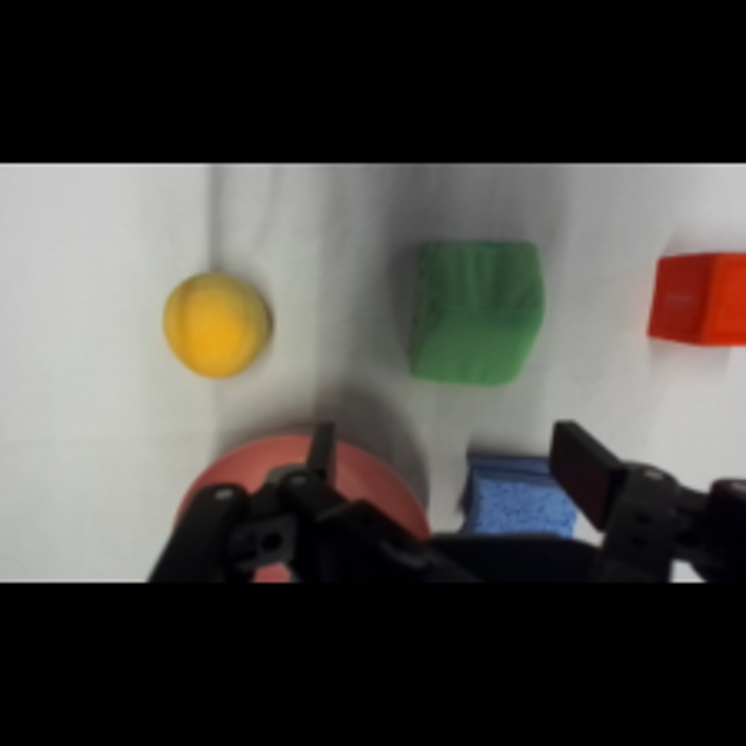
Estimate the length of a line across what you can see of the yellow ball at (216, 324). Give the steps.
True span ~ 6.1 cm
Endpoints: (179, 287), (252, 360)
Span in the image = sqrt((252 - 179)**2 + (360 - 287)**2) = 103 px
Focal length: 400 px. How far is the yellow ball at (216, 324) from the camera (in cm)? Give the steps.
Depth = focal length * true span / span in the image = 400 * 6.1 / 103 = 23.7 cm
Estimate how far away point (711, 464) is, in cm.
31.8
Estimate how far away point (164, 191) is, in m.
0.282
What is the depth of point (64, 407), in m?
0.315
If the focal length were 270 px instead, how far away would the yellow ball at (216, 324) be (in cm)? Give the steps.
Depth = focal length * true span / span in the image = 270 * 6.1 / 103 = 16.0 cm
